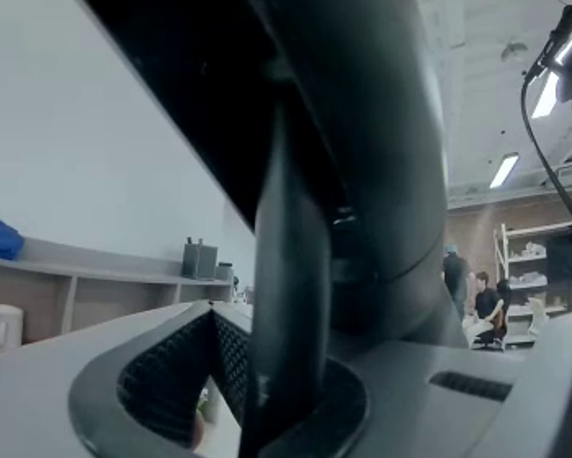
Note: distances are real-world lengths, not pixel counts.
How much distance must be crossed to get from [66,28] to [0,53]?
10.13 inches

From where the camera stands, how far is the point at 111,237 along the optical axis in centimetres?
62.3

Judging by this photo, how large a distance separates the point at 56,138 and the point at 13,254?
369 mm

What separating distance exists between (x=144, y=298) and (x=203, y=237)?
0.346 m

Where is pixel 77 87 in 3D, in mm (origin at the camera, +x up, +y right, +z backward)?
(432, -628, -498)

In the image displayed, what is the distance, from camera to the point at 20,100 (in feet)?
1.150

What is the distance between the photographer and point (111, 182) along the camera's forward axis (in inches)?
24.51

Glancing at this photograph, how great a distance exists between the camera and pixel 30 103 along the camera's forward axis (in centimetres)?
37.7

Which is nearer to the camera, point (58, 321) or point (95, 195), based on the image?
point (58, 321)

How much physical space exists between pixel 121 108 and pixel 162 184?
0.315m

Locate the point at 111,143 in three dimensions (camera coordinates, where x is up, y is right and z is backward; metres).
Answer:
(0.265, -0.546, -0.619)

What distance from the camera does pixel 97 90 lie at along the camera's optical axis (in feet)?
1.832

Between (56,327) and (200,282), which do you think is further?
(200,282)

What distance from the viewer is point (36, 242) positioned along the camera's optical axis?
420 mm

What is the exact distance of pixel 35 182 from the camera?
16.38 inches

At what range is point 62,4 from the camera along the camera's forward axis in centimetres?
38.9
